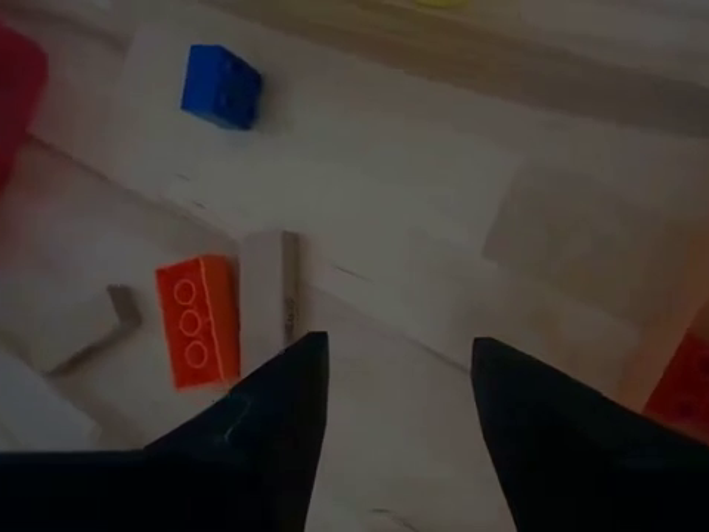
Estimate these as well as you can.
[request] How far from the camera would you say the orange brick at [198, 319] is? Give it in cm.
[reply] 23.8 centimeters from the camera.
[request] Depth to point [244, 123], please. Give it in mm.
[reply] 249 millimeters, roughly.
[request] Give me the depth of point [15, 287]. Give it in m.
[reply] Approximately 0.323 meters.
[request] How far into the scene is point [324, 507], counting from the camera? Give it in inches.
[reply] 9.2 inches or so.
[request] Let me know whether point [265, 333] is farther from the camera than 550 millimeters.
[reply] no
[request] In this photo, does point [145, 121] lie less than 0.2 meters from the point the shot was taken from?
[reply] no
